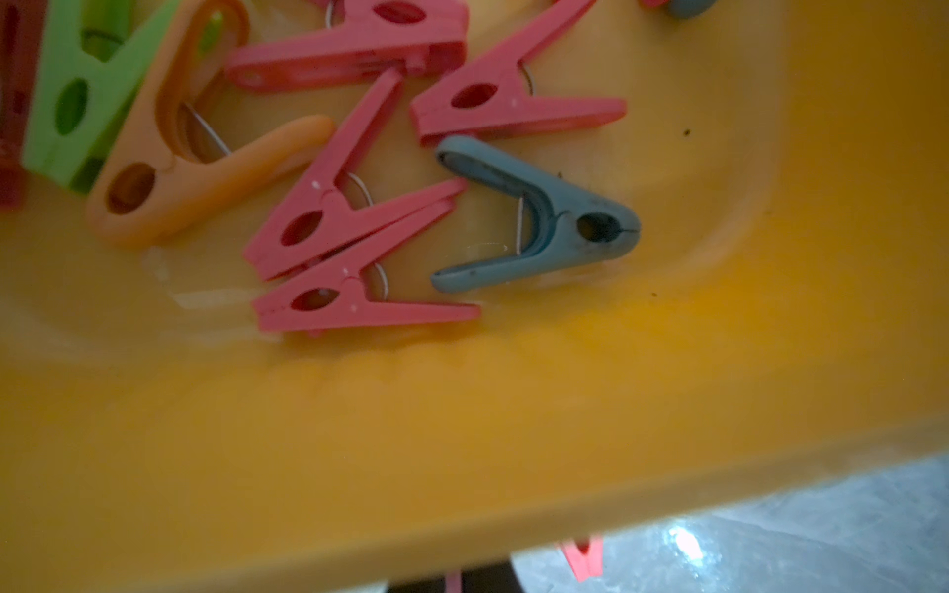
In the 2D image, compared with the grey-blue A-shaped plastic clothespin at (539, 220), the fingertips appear lower.
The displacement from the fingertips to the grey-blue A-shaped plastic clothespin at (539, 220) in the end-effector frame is 0.8 inches right, 2.6 inches up and 1.0 inches forward.
